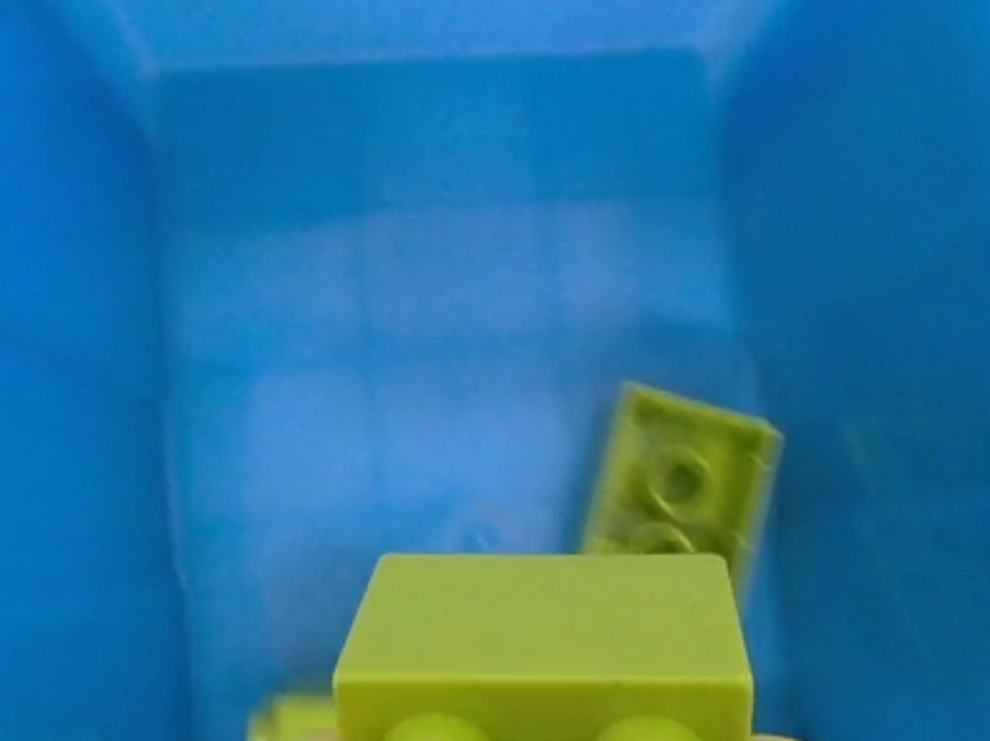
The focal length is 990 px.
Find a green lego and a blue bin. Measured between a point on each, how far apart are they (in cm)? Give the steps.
Green lego: at (686, 482), depth ~ 19.9 cm
Blue bin: at (248, 182), depth ~ 21.5 cm
Gap in the image plane ~ 11.3 cm
Depth gap = 21.5 - 19.9 = 1.6 cm
Straight-line distance = sqrt(gap in the image plane**2 + depth gap**2) = sqrt(11.3**2 + 1.6**2) = 11.4 cm
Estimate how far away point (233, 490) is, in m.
0.207
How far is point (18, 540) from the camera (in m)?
0.132
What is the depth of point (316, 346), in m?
0.213
